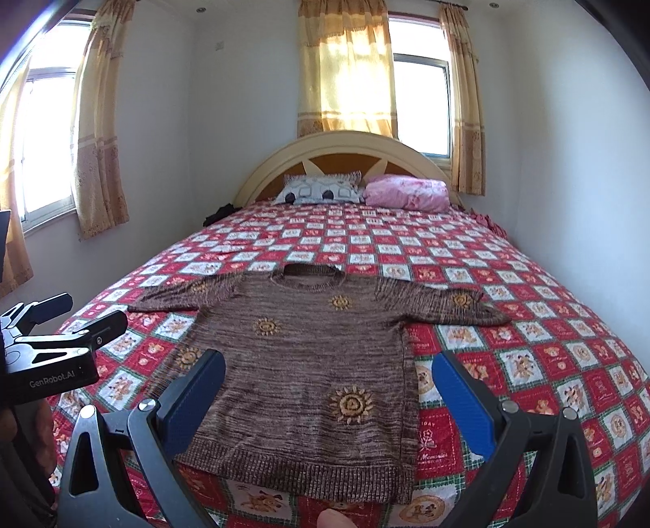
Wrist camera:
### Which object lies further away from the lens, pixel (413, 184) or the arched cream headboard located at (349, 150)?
the arched cream headboard located at (349, 150)

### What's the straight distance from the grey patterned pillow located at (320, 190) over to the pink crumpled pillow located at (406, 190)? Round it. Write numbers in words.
fifty-six centimetres

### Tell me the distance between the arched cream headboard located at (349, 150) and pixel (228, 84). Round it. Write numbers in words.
one hundred twenty-eight centimetres

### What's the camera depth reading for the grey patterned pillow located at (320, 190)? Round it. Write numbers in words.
one hundred sixty-one centimetres

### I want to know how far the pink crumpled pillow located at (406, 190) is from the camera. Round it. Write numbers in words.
one hundred forty-four centimetres

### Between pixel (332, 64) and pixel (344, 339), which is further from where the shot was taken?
pixel (332, 64)

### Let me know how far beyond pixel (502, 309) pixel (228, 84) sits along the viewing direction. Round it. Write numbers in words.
one hundred eleven centimetres

